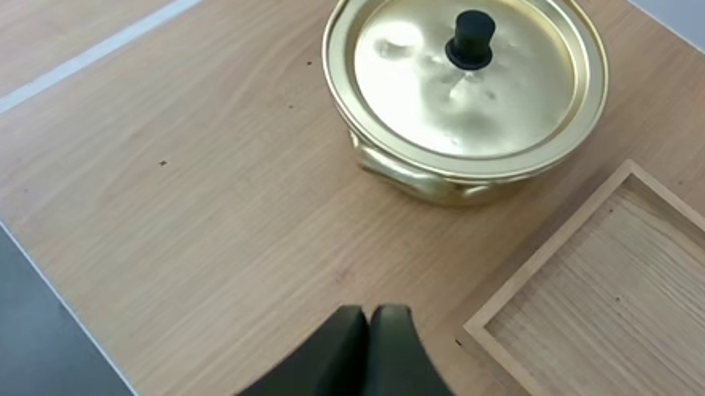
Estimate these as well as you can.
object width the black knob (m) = 0.022
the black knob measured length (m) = 0.034
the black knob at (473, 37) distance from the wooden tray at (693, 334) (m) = 0.215
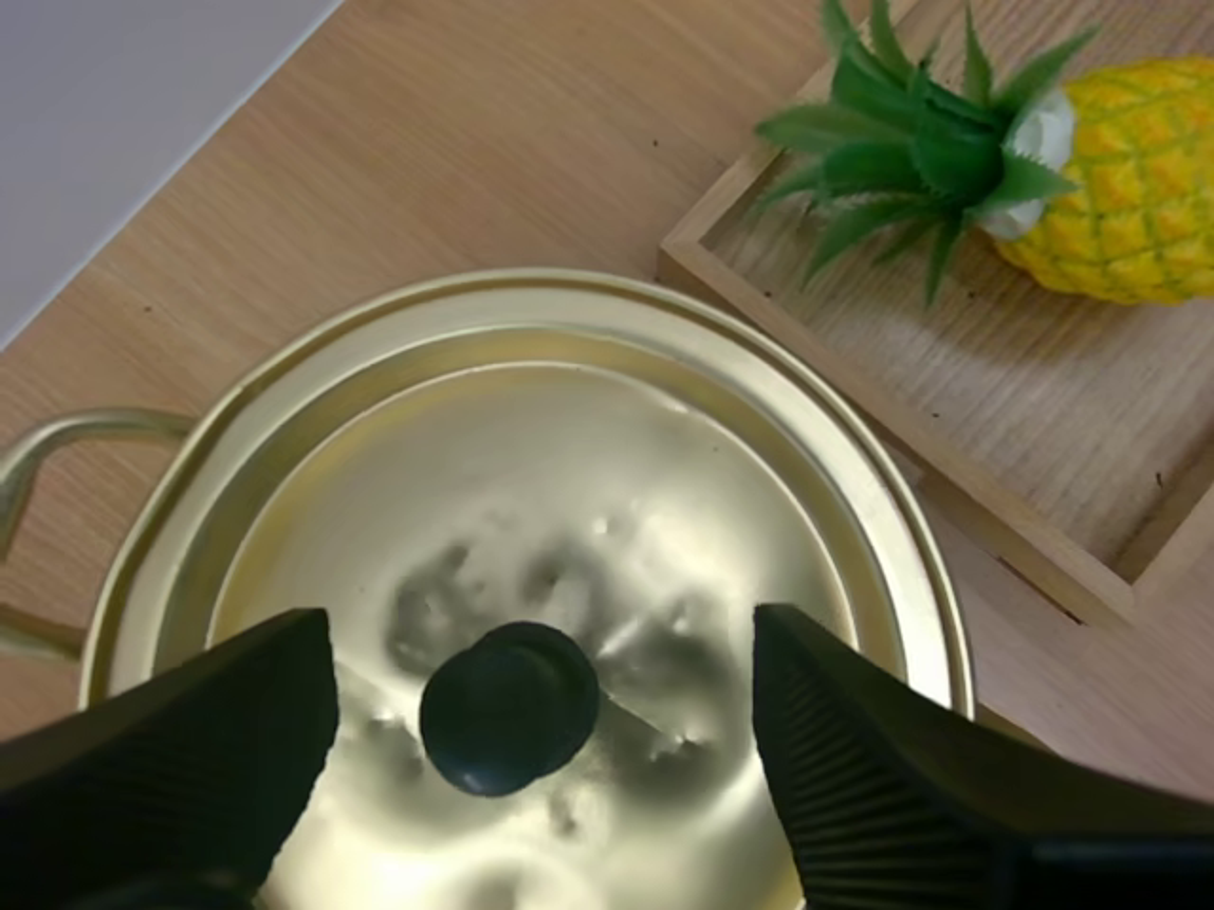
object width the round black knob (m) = 0.033
